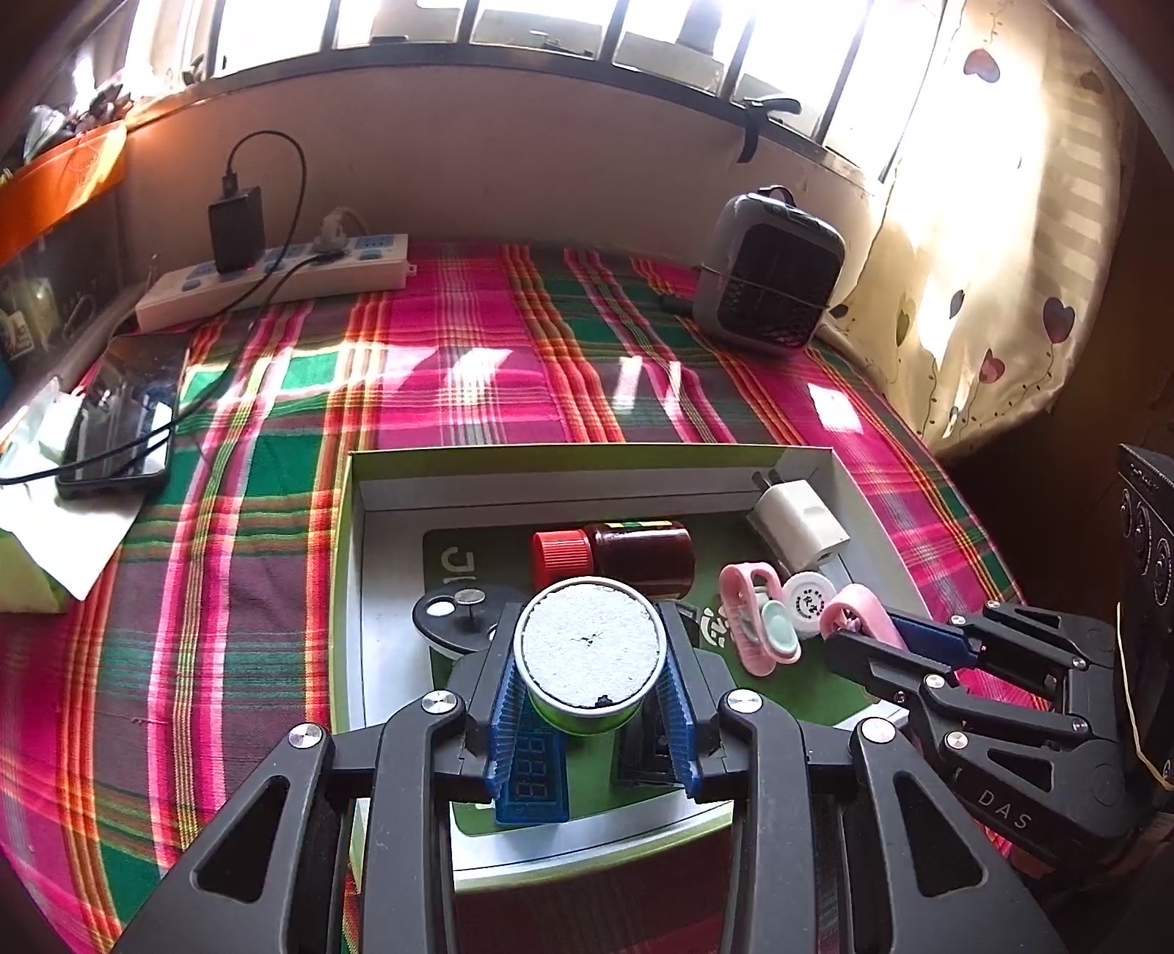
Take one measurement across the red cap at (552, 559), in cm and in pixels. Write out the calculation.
Actual size ≈ 2.1 cm
Edges: (531, 562), (591, 556)
Size in pixels = √((591 - 531)² + (562 - 556)²) = 60 px
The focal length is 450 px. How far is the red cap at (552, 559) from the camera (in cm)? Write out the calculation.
Depth = focal length · actual size / size in pixels = 450 · 2.1 / 60 = 15.8 cm
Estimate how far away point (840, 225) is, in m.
0.456
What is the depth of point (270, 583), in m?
0.146
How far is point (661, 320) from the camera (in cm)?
36.6
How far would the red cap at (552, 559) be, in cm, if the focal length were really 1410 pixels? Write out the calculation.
Depth = focal length · actual size / size in pixels = 1410 · 2.1 / 60 = 49.4 cm
